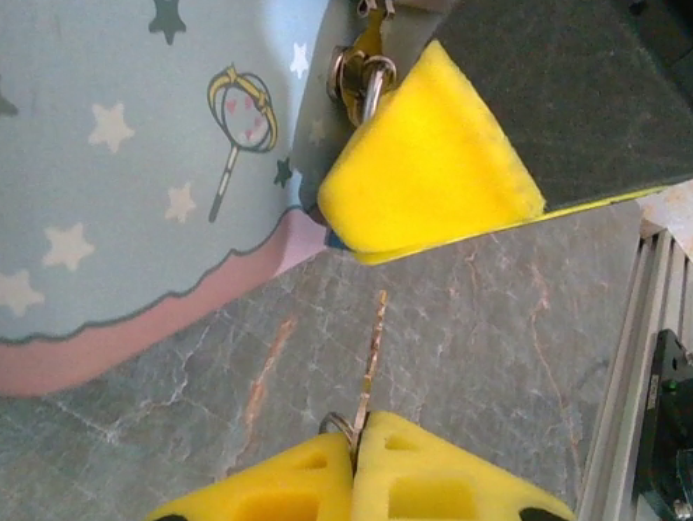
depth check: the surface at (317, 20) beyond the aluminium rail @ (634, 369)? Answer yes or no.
no
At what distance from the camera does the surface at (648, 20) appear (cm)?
Looks like 9.1 cm.
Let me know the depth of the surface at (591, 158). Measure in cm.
About 9.4 cm from the camera.
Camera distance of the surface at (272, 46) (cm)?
About 9.3 cm from the camera.
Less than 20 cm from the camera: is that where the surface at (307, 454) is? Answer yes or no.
yes
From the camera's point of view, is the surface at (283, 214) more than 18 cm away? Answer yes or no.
no
